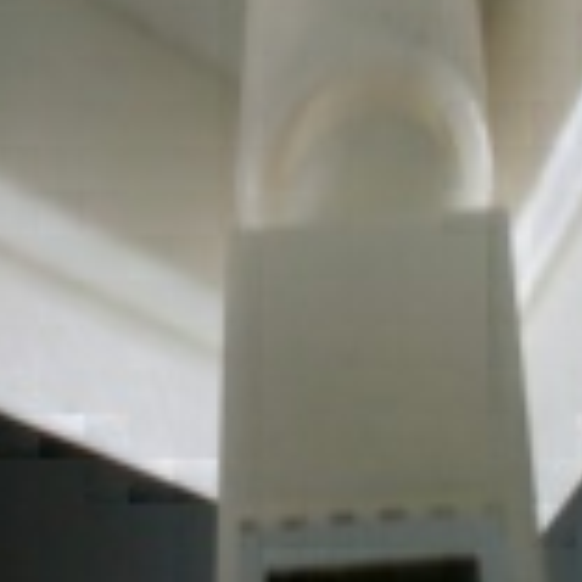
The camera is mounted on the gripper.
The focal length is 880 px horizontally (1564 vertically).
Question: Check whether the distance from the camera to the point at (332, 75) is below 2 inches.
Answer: No.

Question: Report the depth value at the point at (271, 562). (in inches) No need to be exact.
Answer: Around 3 inches.

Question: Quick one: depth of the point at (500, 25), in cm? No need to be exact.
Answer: Around 13 centimetres.

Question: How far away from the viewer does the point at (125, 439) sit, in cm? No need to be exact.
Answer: Around 14 centimetres.

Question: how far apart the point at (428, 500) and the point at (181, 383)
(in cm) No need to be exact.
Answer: Around 6 centimetres.

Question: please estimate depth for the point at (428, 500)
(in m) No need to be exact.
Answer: Around 0.08 metres.

